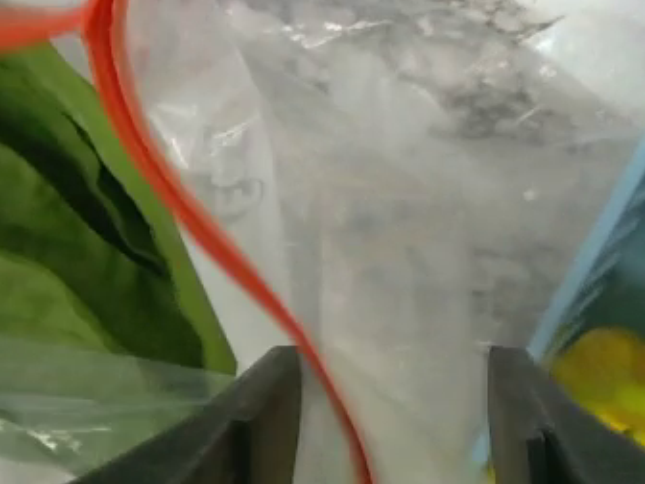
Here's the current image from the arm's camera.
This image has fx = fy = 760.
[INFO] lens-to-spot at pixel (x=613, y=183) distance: 295 mm.
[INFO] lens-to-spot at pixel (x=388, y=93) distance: 337 mm.
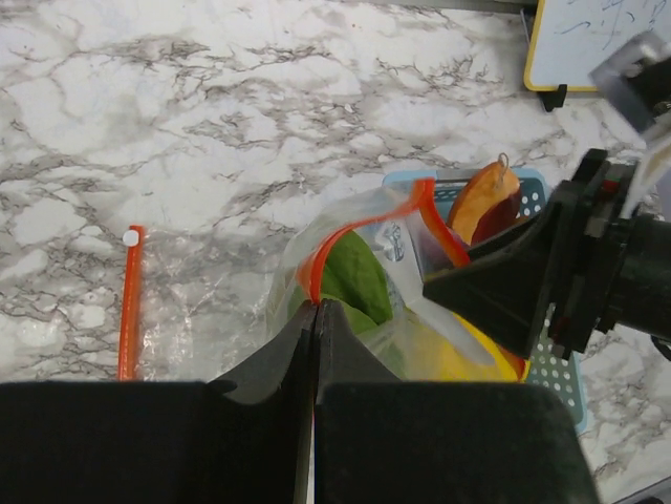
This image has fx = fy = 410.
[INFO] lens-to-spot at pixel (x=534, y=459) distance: 29 mm.
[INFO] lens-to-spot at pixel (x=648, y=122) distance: 171 mm.
